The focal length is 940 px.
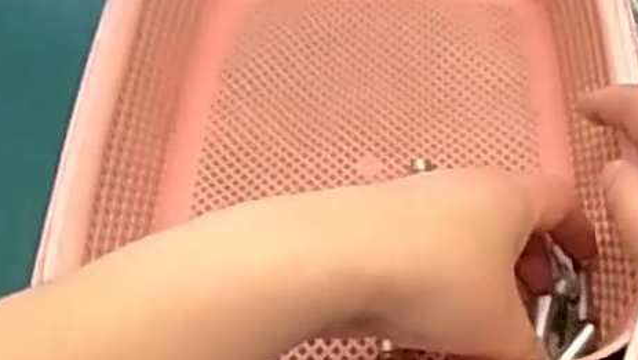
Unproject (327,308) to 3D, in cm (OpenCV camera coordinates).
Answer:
(0.2, 3.4, 25.2)

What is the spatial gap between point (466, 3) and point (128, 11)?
18.1 cm

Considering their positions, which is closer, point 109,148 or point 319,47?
point 109,148

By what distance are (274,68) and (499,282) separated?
8.61 inches

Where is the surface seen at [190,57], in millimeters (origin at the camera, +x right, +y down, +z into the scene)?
(-61, -59, 456)

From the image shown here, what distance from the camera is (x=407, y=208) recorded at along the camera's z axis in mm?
259

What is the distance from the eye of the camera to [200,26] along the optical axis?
0.469 meters

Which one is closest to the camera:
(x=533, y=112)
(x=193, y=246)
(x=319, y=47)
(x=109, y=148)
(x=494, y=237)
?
(x=193, y=246)

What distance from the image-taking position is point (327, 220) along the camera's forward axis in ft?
0.816

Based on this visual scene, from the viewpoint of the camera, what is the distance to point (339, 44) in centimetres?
48.0

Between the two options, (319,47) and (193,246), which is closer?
(193,246)

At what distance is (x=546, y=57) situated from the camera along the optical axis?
0.446 metres

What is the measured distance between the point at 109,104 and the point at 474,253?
164mm

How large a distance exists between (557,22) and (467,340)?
0.228 meters

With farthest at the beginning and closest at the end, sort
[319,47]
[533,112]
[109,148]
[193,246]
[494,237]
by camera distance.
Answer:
[319,47], [533,112], [109,148], [494,237], [193,246]

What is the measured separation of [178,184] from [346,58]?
0.117m

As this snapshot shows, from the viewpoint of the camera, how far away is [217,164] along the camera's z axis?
17.02 inches

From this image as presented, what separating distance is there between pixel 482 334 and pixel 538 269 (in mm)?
92

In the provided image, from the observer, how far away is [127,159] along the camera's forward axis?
37.8cm

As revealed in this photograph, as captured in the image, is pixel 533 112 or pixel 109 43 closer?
pixel 109 43

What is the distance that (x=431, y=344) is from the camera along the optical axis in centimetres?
27.5

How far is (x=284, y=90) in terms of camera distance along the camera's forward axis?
1.525 ft

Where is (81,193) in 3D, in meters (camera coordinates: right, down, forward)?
(-0.083, 0.005, 0.337)
